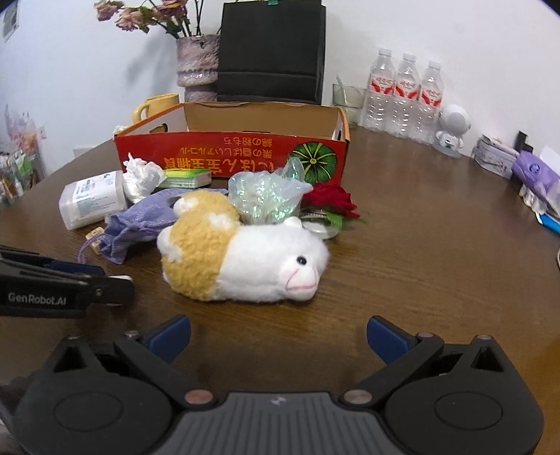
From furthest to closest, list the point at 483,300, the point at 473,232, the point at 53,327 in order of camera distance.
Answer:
the point at 473,232 > the point at 483,300 > the point at 53,327

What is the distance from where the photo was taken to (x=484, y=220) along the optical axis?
12.88 inches

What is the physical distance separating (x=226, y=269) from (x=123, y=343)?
10.0cm

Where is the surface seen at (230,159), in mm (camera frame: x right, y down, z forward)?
(-63, -87, 335)

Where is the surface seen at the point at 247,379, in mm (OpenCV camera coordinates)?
(-20, 93, 148)

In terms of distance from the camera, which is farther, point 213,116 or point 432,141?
point 432,141

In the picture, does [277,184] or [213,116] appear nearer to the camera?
[277,184]

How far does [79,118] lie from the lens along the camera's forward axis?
981 mm

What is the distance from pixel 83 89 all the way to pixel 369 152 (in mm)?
1244

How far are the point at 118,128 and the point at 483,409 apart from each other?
2.509 feet

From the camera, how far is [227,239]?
0.577 ft

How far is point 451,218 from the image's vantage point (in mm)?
319

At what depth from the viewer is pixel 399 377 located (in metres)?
0.059

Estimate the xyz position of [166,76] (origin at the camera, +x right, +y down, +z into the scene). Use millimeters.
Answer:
(-381, -527, 770)

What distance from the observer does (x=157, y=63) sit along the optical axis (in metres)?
0.749

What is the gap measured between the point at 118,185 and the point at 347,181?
0.982 ft

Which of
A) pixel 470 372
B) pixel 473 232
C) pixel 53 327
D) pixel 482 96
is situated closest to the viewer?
pixel 470 372

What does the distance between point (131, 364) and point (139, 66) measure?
1059 mm

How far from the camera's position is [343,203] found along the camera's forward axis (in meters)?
0.243

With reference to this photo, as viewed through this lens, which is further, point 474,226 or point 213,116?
point 213,116

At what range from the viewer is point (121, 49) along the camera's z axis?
742 millimetres

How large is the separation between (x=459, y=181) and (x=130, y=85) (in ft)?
3.581

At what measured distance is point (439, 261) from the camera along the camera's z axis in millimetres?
245
